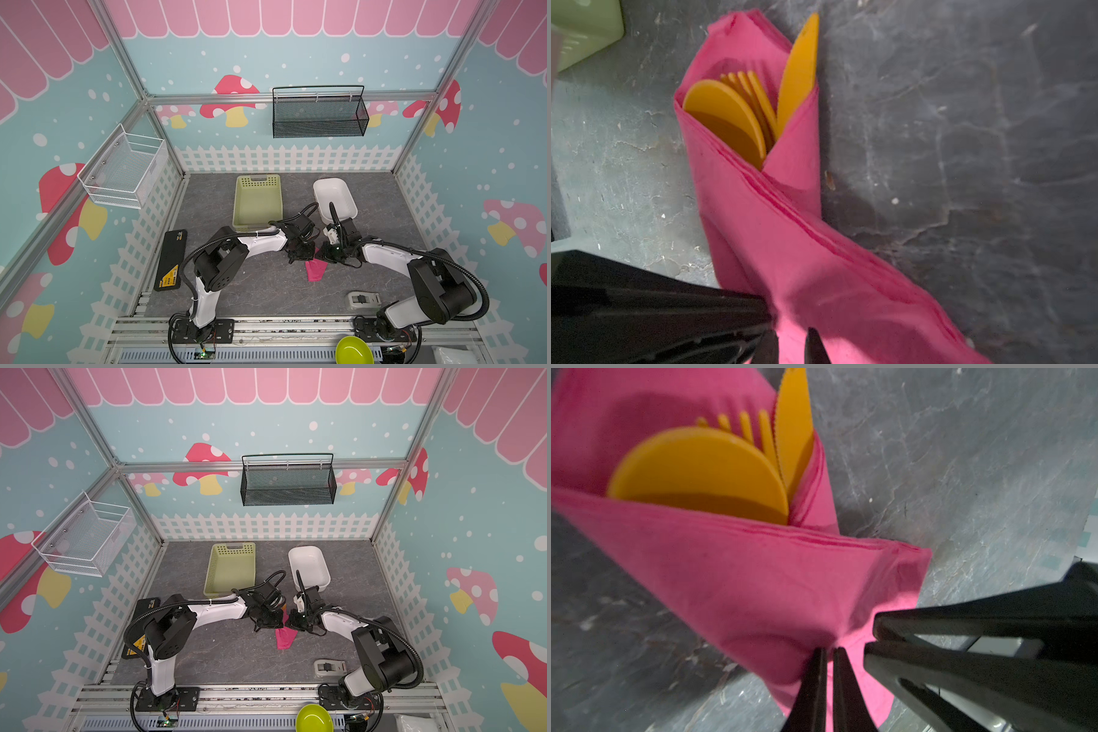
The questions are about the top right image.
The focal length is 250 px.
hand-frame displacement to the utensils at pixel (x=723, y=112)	Left: 25 mm, then up: 73 mm, then forward: 41 mm
